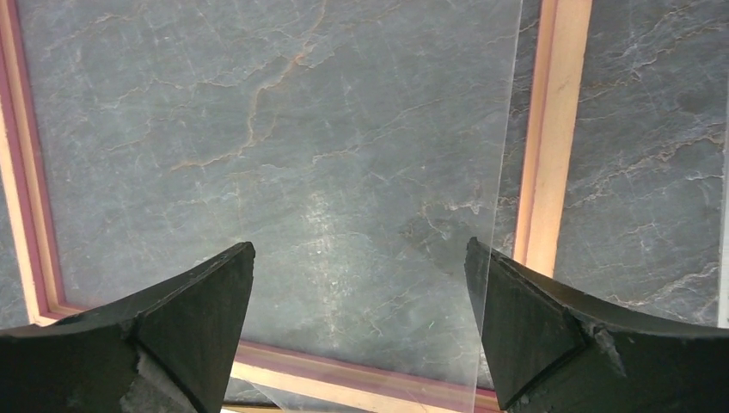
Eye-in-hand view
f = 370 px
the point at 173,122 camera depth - 11.1 in.
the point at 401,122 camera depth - 9.2 in.
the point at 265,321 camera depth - 11.6 in.
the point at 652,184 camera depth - 8.0 in.
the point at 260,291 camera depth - 11.4 in.
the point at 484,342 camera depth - 5.0 in.
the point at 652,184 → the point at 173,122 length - 12.5 in.
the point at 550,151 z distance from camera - 8.0 in.
